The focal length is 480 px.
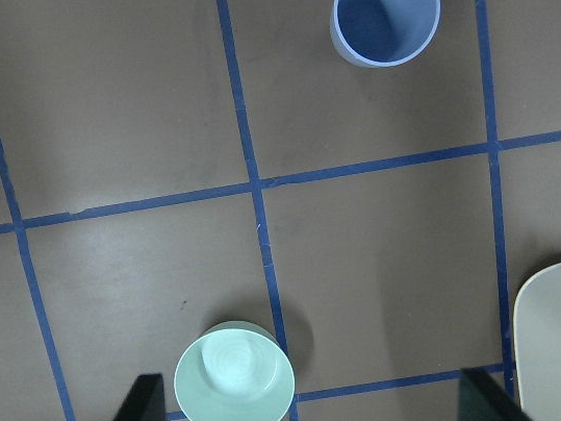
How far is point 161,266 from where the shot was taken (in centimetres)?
49.9

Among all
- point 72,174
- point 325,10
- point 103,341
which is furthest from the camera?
point 103,341

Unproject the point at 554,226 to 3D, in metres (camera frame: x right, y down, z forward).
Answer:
(0.278, 0.016, 0.495)

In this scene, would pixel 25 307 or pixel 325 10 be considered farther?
pixel 25 307

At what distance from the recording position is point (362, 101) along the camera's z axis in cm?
46.7

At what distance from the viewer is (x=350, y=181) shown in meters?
0.483

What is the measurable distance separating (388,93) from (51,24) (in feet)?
1.067

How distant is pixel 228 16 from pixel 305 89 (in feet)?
0.322

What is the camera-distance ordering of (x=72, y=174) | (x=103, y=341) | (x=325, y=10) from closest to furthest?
(x=325, y=10) → (x=72, y=174) → (x=103, y=341)

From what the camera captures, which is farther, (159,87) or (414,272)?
(414,272)

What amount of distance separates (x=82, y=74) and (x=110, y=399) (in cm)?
34.5

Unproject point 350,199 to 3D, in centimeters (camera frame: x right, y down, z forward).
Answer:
(7.0, -1.1, 48.7)

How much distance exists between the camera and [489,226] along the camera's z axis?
494 mm

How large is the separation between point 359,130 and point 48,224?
1.072 ft

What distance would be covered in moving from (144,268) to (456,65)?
368 mm

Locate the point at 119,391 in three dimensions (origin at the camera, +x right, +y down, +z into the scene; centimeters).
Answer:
(-17.6, 19.8, 52.8)

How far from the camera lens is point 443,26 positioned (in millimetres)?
454

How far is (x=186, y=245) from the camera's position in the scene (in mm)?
495

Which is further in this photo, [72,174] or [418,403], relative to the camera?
[418,403]

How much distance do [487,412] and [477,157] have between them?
39.4 centimetres

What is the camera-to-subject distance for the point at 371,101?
0.467 metres

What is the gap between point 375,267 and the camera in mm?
501

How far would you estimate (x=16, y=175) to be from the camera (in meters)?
0.478
